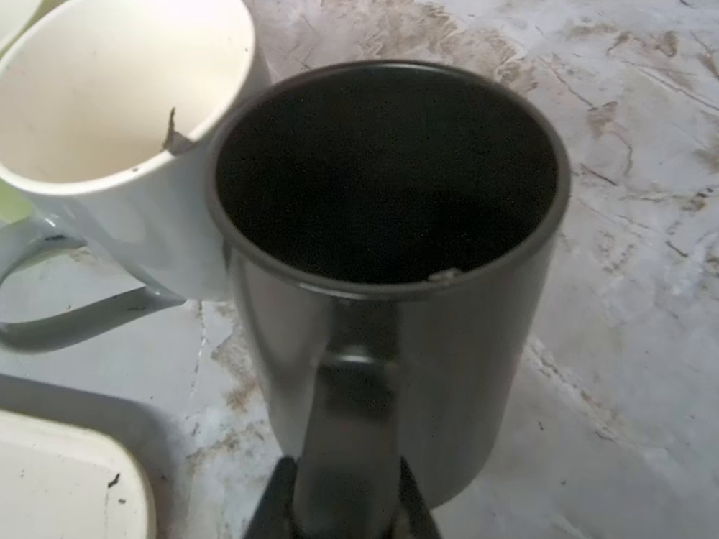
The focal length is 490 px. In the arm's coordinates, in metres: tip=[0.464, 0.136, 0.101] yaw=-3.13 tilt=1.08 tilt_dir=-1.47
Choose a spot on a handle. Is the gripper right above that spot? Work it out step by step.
Handle: pixel (28, 240)
Spot straight below the gripper: (374, 515)
Offset right in the image ≈ -0.082 m
Offset up in the image ≈ 0.055 m
Image right, in the arm's axes = (cos(yaw), sin(yaw)) = (cos(-3.13), sin(-3.13)) = (-1.000, -0.012)
Image up, in the arm's axes = (-sin(yaw), cos(yaw)) = (0.012, -1.000)
Move = offset right * image right + offset up * image up = -0.082 * (-1.000, -0.012) + 0.055 * (0.012, -1.000) = (0.083, -0.054) m
New position = tip + move = (0.464, 0.136) + (0.083, -0.054) = (0.547, 0.082) m
Length of the move = sqrt(0.083^2 + (-0.054)^2) = 0.099 m
Lined up (within 0.02 m)? 0.099 >= 0.02, so no
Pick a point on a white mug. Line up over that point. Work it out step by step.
White mug: pixel (109, 93)
Spot straight below the gripper: (374, 515)
Offset right in the image ≈ -0.081 m
Offset up in the image ≈ 0.116 m
Image right, in the arm's axes = (cos(yaw), sin(yaw)) = (cos(-3.13), sin(-3.13)) = (-1.000, -0.012)
Image up, in the arm's axes = (-sin(yaw), cos(yaw)) = (0.012, -1.000)
Move = offset right * image right + offset up * image up = -0.081 * (-1.000, -0.012) + 0.116 * (0.012, -1.000) = (0.082, -0.115) m
New position = tip + move = (0.464, 0.136) + (0.082, -0.115) = (0.546, 0.021) m
Length of the move = sqrt(0.082^2 + (-0.115)^2) = 0.141 m
Lined up already (within 0.02 m)? 0.141 >= 0.02, so no
